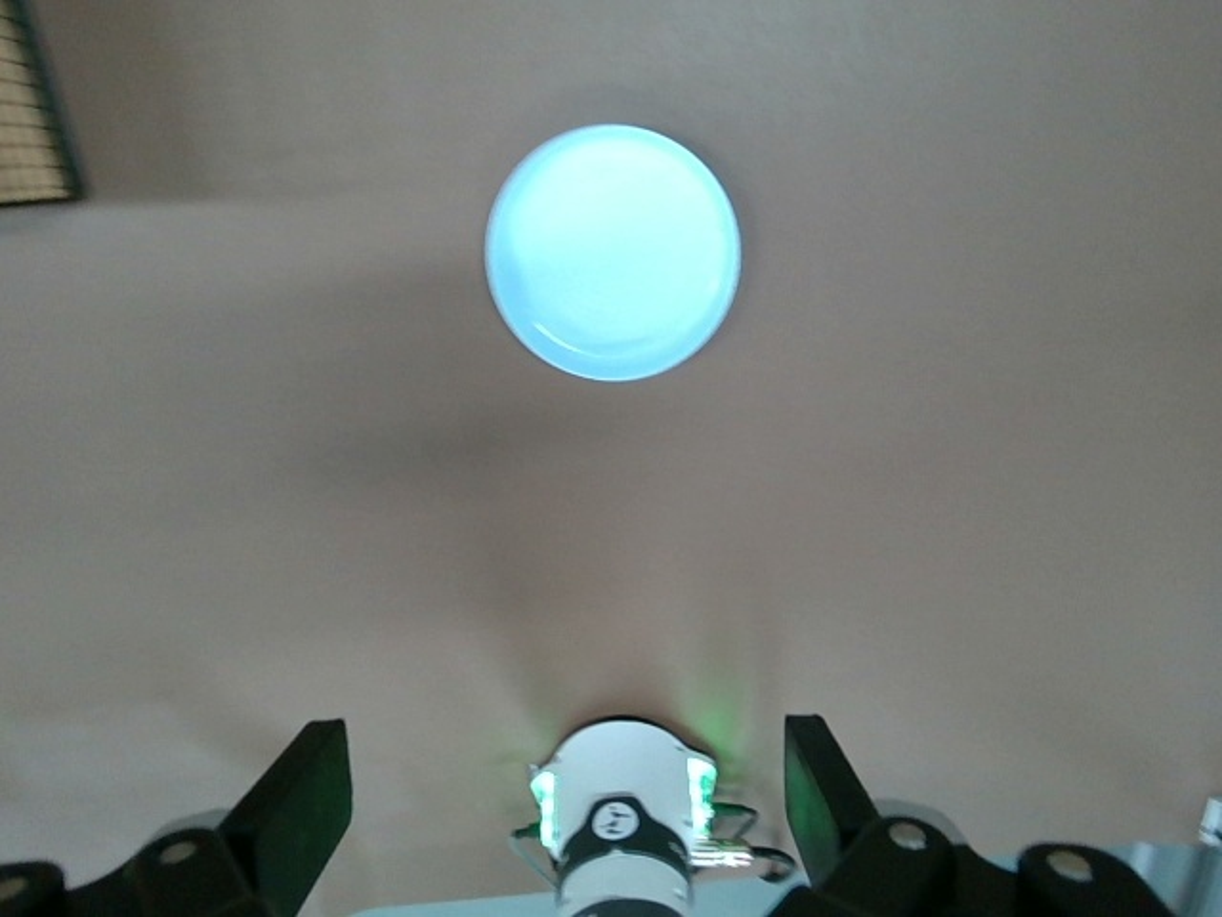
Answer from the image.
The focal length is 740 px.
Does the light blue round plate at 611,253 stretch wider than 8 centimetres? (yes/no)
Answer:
Yes
